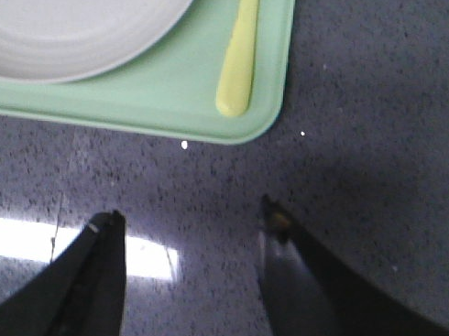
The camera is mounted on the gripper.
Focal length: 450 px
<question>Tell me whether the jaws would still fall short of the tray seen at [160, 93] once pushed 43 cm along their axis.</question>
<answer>No.</answer>
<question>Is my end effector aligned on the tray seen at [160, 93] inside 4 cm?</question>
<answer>Yes.</answer>
